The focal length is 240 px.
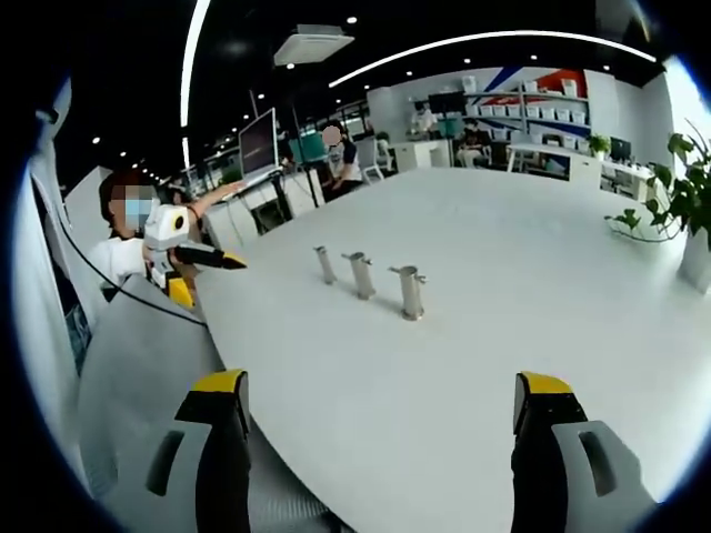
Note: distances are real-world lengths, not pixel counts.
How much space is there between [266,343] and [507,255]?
390 mm

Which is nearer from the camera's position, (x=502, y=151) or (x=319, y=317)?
(x=319, y=317)

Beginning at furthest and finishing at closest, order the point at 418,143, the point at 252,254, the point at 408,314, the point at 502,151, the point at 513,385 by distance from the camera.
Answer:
the point at 502,151 → the point at 418,143 → the point at 252,254 → the point at 408,314 → the point at 513,385

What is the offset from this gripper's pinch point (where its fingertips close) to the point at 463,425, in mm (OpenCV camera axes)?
(75, 66, 30)

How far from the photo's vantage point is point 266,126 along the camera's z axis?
0.71 meters

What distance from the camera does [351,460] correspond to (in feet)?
0.49

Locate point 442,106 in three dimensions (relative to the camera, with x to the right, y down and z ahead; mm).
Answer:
(1268, -2886, 3210)

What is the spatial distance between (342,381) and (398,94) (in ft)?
20.23

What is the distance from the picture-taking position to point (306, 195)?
2160 mm

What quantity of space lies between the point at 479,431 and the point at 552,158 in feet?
17.06

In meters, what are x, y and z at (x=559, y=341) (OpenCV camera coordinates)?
(0.209, 0.076, 0.190)

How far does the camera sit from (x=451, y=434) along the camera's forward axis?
0.15 m

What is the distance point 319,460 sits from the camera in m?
0.15

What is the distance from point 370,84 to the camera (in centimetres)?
444.6

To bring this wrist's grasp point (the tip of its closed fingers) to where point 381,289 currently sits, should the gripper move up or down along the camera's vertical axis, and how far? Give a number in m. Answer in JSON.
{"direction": "up", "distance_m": 0.038}

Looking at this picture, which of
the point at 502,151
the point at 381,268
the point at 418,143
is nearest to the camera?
the point at 381,268

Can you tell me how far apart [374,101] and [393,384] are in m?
6.15

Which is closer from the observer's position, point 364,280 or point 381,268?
point 364,280

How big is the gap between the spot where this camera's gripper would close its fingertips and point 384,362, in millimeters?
113

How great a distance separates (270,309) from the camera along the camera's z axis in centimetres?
35.2

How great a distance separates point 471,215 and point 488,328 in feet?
1.14

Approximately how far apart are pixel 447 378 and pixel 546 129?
541.7cm

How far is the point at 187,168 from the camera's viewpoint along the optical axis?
3.31 m

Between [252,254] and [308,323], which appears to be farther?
[252,254]

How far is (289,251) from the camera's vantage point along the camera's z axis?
0.53 m

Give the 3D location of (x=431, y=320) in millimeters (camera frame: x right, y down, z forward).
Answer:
(73, 56, 269)

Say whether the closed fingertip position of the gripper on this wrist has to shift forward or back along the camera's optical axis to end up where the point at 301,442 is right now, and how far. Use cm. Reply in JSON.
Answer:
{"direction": "forward", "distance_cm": 4.2}
